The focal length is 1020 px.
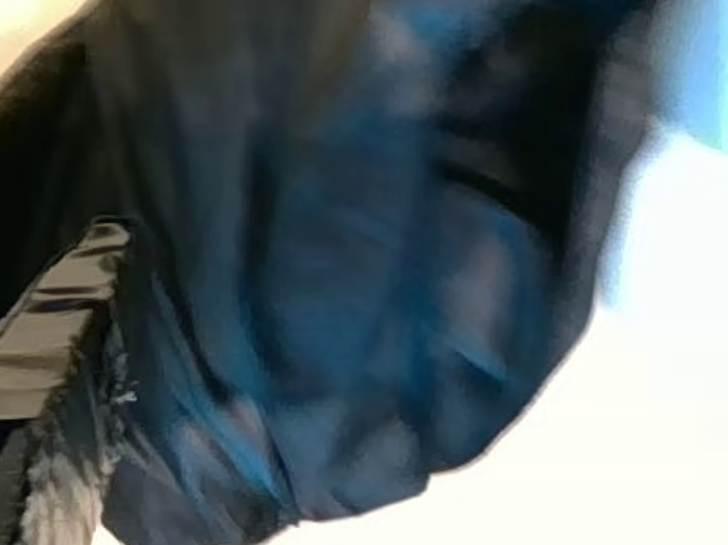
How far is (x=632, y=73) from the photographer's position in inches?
7.12

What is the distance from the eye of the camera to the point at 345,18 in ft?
0.58

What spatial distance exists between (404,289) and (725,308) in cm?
7.7

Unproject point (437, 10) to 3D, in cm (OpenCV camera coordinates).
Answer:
(1.2, -4.3, 16.6)

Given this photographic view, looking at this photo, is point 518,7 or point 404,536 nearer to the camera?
point 518,7

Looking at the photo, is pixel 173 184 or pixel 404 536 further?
pixel 404 536

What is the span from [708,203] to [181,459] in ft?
0.42

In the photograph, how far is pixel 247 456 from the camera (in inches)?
8.72

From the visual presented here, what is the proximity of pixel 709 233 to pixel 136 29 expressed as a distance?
13.1 cm

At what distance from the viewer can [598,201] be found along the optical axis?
7.53 inches

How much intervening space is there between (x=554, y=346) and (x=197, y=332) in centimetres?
7.4

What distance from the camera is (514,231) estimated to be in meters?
0.20

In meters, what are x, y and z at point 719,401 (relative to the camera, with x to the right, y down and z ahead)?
(0.085, 0.031, 0.239)

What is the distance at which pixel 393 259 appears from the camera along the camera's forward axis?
0.658 feet

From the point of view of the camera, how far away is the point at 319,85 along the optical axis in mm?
184

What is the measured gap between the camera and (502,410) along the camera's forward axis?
8.43 inches

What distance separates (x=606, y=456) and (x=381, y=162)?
0.19m

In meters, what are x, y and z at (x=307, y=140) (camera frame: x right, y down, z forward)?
(-0.010, -0.024, 0.188)

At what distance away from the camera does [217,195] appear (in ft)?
0.67

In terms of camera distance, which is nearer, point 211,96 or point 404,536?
point 211,96

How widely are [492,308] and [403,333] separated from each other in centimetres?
2.0
